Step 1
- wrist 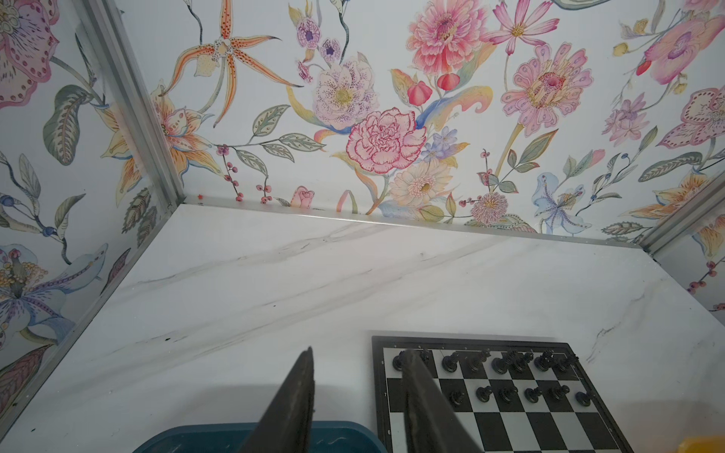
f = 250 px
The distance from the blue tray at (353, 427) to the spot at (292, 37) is 498 mm.
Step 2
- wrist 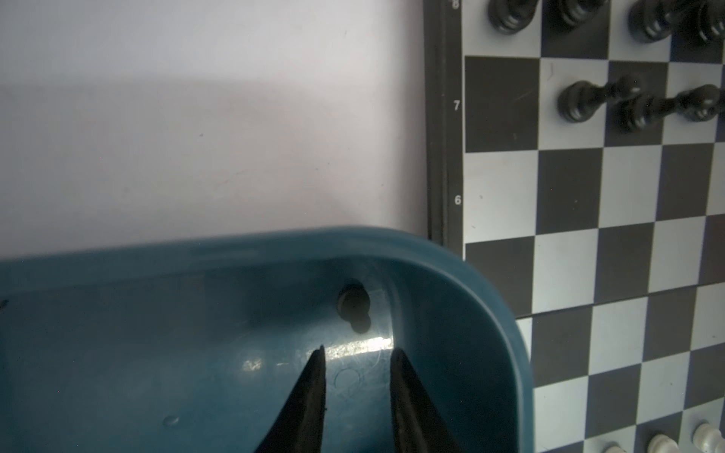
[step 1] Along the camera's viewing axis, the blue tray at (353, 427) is 251 mm out.
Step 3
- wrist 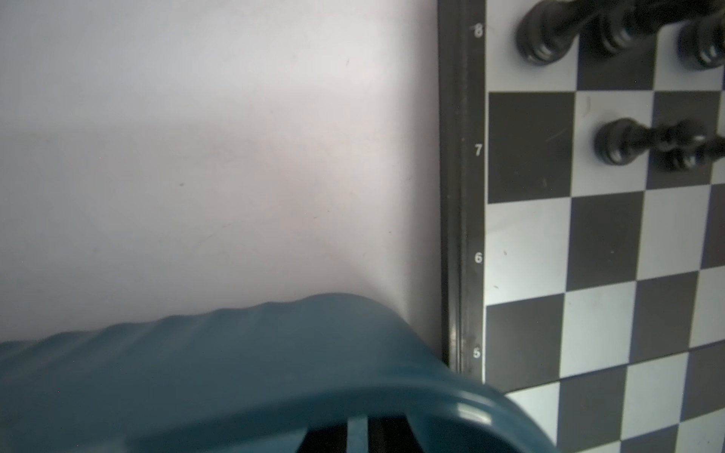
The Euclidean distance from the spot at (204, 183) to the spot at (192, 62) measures 38 mm.
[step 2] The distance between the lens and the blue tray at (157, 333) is 106 mm.
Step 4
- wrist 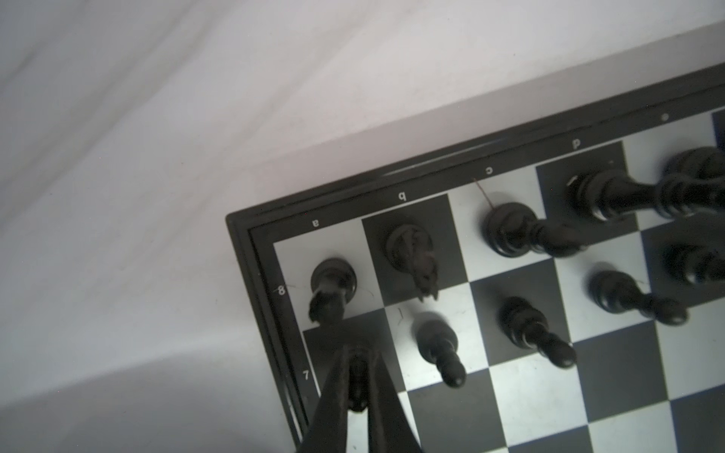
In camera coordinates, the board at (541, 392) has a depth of 108 mm.
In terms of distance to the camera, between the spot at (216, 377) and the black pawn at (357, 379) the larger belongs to the spot at (216, 377).
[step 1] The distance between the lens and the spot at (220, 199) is 582 mm.
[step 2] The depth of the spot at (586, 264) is 124 mm.
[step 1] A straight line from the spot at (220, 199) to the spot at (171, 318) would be 284 mm long.
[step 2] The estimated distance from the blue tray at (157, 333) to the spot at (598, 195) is 206 mm.
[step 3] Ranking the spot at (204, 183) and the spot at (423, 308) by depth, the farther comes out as the spot at (423, 308).
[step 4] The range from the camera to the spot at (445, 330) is 102 mm.
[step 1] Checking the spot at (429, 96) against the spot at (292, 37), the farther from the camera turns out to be the spot at (429, 96).
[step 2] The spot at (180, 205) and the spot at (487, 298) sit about 116 mm from each other.
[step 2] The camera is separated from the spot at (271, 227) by 113 mm.
